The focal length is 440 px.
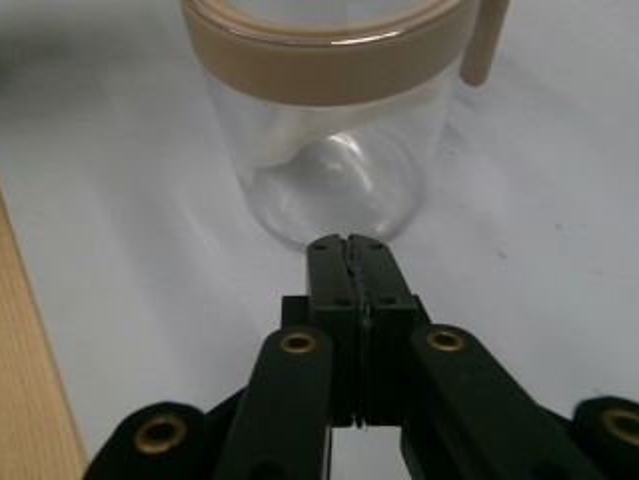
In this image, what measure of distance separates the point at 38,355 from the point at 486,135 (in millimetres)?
205

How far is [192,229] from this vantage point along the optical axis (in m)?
0.179

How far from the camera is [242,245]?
0.175m

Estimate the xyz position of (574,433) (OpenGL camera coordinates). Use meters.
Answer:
(0.033, -0.025, -0.057)

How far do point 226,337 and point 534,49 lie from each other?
21.2 cm

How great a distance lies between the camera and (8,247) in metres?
0.179

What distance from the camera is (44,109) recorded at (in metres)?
0.219

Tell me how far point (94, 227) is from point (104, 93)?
0.085 meters

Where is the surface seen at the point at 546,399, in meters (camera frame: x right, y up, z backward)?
(0.074, -0.052, -0.143)

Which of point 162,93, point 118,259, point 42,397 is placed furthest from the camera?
point 162,93

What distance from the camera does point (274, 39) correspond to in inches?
3.65

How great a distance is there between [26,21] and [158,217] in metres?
0.184

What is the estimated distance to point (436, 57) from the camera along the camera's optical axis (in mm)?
101

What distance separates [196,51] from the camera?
11.3 centimetres

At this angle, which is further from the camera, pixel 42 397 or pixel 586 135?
pixel 586 135

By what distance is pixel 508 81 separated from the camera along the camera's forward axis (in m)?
0.217

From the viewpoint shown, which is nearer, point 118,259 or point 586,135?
point 118,259

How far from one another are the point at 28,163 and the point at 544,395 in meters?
0.235

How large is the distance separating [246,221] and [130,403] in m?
0.080

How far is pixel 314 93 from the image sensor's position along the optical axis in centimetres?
10.1

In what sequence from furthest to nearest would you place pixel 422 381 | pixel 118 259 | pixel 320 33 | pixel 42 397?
pixel 118 259 > pixel 42 397 > pixel 320 33 > pixel 422 381

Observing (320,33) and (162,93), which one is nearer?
(320,33)

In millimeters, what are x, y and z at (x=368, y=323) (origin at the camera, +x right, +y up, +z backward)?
(9, -15, -77)
